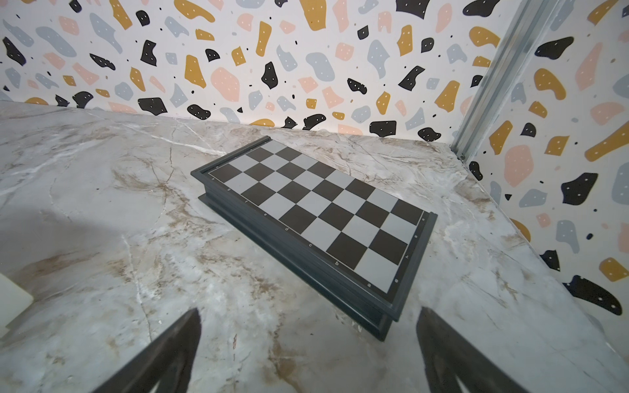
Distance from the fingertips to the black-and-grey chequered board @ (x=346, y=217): 13.3 cm.
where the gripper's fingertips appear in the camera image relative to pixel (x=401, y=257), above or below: Below.
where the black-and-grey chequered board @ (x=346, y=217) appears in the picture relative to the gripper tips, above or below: Above.
